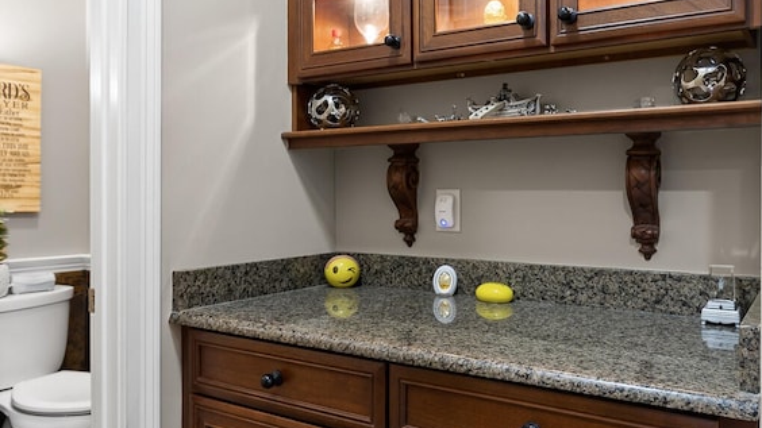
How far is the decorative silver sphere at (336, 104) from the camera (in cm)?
209.4
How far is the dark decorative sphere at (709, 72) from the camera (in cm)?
150.0
